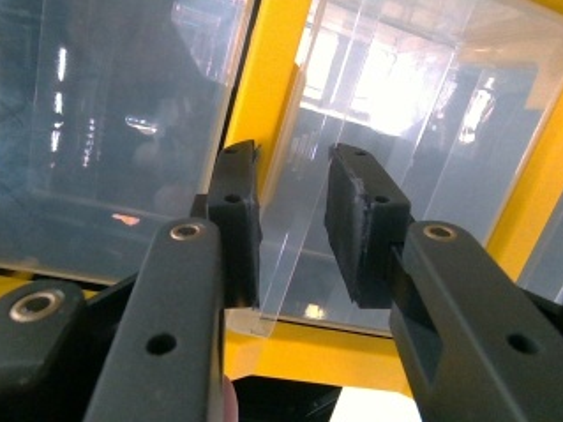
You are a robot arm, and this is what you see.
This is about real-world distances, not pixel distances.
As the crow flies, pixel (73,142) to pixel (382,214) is 3.5 inches.
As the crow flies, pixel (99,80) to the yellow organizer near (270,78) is 2.0 inches.
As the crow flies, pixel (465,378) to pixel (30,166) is 4.6 inches.
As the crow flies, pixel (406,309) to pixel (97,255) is 3.3 inches.
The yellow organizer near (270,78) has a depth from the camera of 3.8 inches.
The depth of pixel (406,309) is 3.1 inches.
